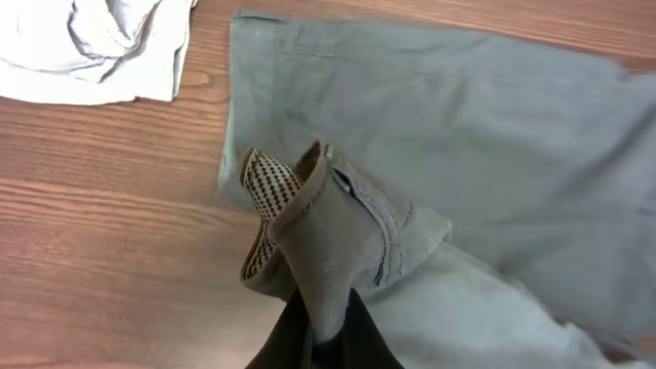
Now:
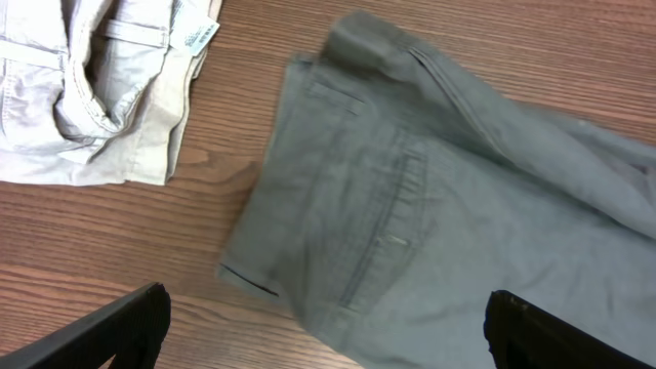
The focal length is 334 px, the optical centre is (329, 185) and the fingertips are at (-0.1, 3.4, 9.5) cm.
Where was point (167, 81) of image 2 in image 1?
[169, 7]
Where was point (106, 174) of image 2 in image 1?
[116, 93]
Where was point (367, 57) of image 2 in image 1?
out of view
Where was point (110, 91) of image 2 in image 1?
[118, 14]
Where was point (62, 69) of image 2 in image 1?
out of view
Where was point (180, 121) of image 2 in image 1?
[182, 45]
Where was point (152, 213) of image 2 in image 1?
[159, 131]
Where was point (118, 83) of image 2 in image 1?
[125, 7]
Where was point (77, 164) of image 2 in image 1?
[89, 83]
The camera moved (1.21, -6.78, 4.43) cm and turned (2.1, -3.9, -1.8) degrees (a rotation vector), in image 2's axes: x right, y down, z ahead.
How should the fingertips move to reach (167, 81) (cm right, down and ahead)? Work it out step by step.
Same point in image 1: (169, 7)
Lens distortion: small
Corrected for the turn = (169, 7) rotated by (-2.1, 3.9, 1.8) degrees = (204, 23)
Parallax in y = 23 − 81 = -58 px
Pixels from centre = 23 − 185 = -162 px
Depth = (focal length × move down − pixels from centre × move ahead) ÷ parallax = (334 × (-6.78) − (-162) × 4.43) ÷ (-58) = (-2264.52 − (-717.66)) ÷ (-58) = -1546.86 ÷ (-58) = 26.7 cm
Right of the camera = (x − centre x) × depth ÷ focal length = (167 − 329) × 26.7 ÷ 334 = -13.0 cm
Down from the camera = (y − centre y) × depth ÷ focal length = (81 − 185) × 26.7 ÷ 334 = -8.3 cm
From the fingertips = (right, down, depth) − fingertips = (-13.0, -8.3, 26.7) − (-0.1, 3.4, 9.5) = (-12.9, -11.7, 17.2) cm
Between the fingers? no
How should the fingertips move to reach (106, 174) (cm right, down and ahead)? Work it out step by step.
Same point in image 1: (116, 93)
Lens distortion: small
Corrected for the turn = (116, 93) rotated by (-2.1, 3.9, 1.8) degrees = (151, 103)
Parallax in y = 103 − 174 = -71 px
Pixels from centre = 103 − 185 = -82 px
Depth = (focal length × move down − pixels from centre × move ahead) ÷ parallax = (334 × (-6.78) − (-82) × 4.43) ÷ (-71) = (-2264.52 − (-363.26)) ÷ (-71) = -1901.26 ÷ (-71) = 26.8 cm
Right of the camera ≈ -18.1 cm
Down from the camera ≈ -0.9 cm
From the fingertips = (right, down, depth) − fingertips = (-18.1, -0.9, 26.8) − (-0.1, 3.4, 9.5) = (-18.0, -4.3, 17.3) cm
Between the fingers? no
